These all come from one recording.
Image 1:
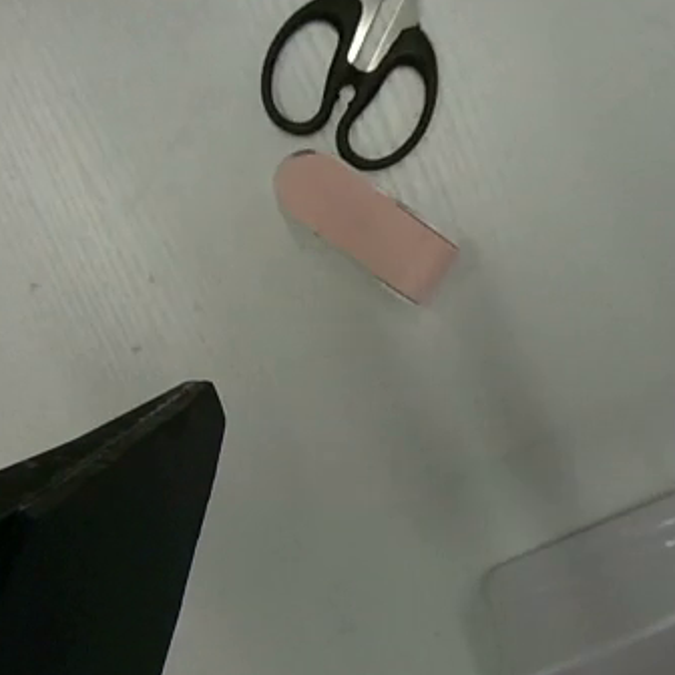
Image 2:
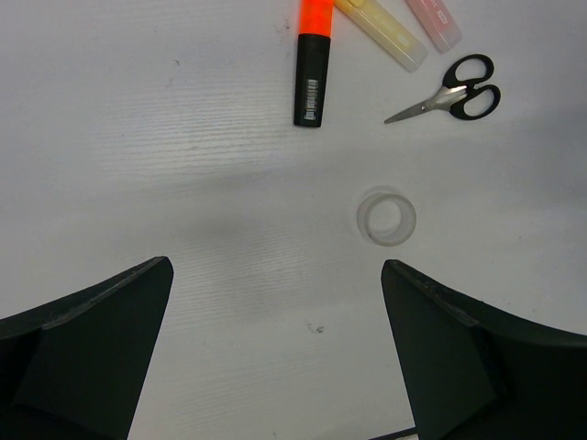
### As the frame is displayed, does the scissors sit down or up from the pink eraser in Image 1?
up

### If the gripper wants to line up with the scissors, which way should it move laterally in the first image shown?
left

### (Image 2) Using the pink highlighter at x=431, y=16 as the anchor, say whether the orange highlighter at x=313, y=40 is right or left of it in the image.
left

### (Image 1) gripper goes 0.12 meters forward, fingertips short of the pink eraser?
no

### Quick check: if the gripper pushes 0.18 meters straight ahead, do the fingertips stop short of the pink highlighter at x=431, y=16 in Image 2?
yes

